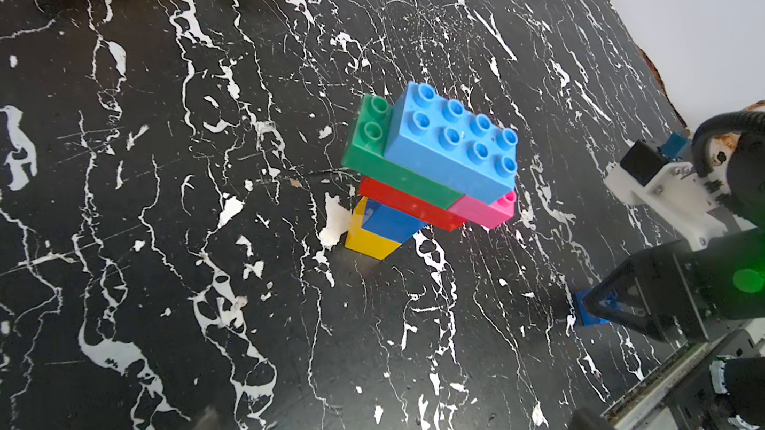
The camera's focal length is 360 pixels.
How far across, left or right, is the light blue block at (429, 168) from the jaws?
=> Right 1.5 centimetres
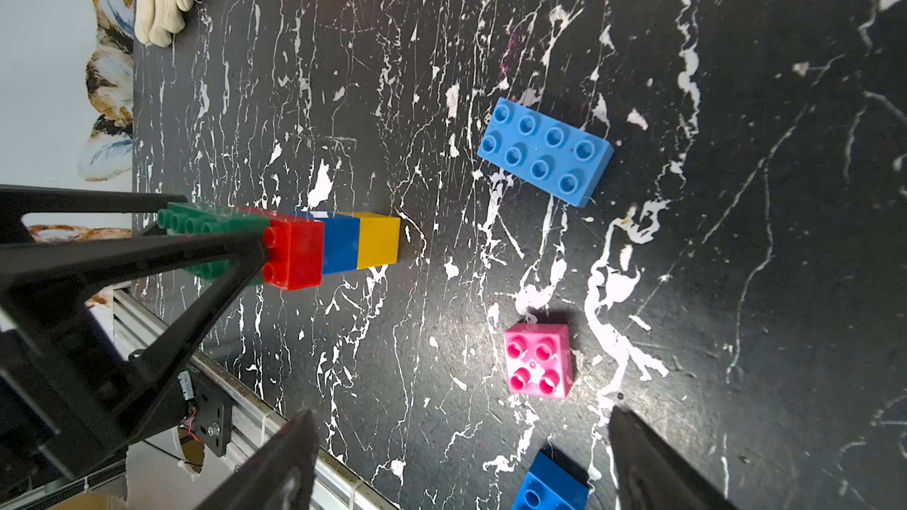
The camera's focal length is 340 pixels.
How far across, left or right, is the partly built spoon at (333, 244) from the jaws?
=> Left 7.9 centimetres
